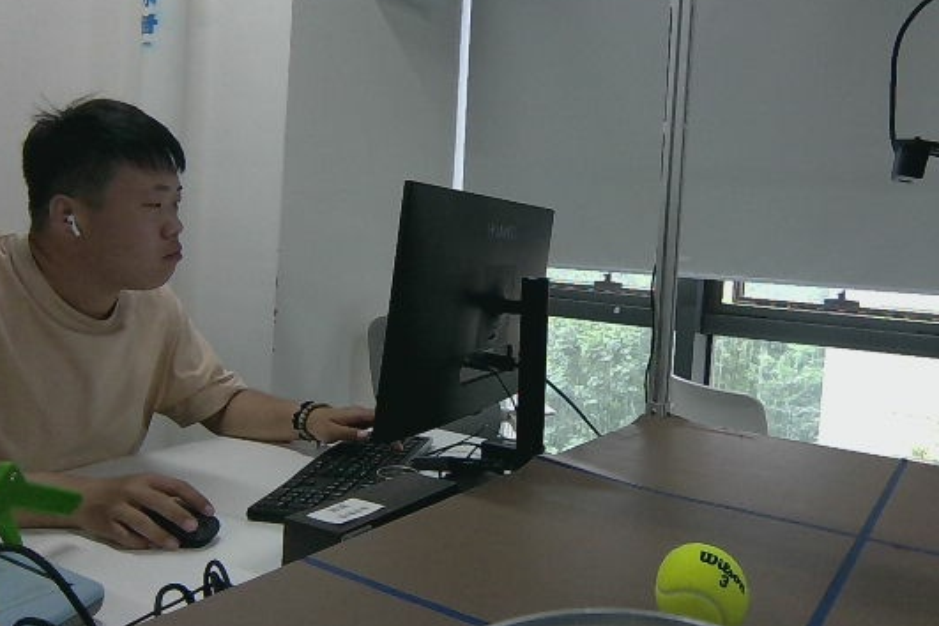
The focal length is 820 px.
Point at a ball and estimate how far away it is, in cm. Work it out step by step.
Pixel: (699, 580)
Edges: (657, 571), (749, 592)
Size in the image = √((749 − 657)² + (592 − 571)²) = 94 px
True size ≈ 6.7 cm
Distance = focal length × true size ÷ size in the image = 820 × 6.7 ÷ 94 = 58.4 cm
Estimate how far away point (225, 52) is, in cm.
229.8
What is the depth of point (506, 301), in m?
1.232
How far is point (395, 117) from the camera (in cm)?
264.3
